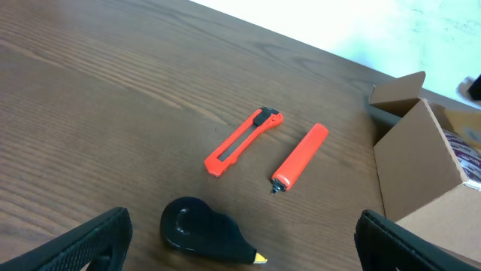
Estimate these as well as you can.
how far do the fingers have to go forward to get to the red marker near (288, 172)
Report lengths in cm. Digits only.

14.2

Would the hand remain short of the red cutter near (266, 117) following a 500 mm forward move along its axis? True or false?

False

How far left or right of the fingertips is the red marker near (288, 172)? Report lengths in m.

right: 0.048

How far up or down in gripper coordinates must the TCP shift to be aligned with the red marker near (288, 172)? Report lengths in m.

down: 0.075

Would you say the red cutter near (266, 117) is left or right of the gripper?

right

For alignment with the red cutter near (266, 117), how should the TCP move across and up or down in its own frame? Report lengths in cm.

right: 3.2 and down: 5.0

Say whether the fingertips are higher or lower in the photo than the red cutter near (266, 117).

Lower

